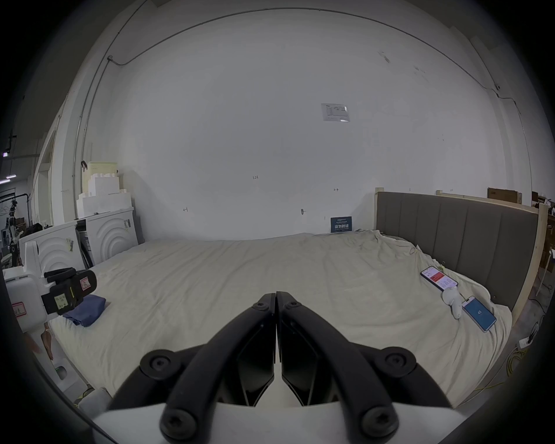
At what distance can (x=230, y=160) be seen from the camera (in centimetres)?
120.5

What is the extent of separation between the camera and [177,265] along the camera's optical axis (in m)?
0.761

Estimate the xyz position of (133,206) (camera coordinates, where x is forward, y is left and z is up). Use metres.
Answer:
(1.198, 1.387, 0.145)

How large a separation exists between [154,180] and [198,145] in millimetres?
570

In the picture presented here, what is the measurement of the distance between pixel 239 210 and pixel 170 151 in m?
0.858

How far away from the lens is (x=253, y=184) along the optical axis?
1232 millimetres

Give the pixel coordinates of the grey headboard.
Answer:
(453,233)

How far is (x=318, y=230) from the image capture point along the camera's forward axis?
4.165 ft

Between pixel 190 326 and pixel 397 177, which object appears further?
pixel 397 177

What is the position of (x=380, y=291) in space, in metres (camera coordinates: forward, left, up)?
(0.457, -0.343, -0.232)

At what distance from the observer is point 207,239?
133.1 centimetres

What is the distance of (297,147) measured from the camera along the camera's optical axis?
116.4 cm

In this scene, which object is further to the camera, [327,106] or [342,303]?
[327,106]

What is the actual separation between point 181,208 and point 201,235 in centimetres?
30.3

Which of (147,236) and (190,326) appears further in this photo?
(147,236)

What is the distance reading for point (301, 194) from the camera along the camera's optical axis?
1.228m

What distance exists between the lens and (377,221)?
1.093m

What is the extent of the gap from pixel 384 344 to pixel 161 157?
6.075 feet
